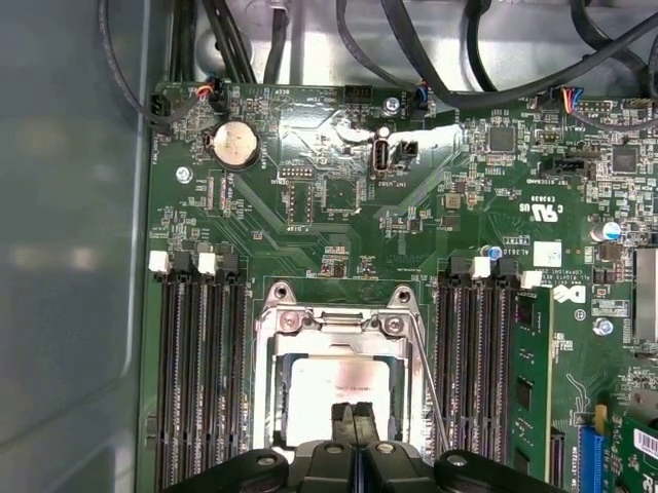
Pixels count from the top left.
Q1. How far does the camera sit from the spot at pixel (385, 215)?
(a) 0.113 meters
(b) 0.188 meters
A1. b

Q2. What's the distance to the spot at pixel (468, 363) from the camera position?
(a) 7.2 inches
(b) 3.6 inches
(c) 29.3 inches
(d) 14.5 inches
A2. a

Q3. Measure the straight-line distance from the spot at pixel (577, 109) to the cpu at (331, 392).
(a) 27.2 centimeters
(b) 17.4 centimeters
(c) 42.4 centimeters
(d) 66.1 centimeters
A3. b

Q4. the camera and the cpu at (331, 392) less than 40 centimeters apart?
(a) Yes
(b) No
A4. a

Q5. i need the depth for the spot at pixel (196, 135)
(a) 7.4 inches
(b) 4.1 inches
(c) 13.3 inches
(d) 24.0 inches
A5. a

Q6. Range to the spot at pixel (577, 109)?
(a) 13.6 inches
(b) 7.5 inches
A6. b

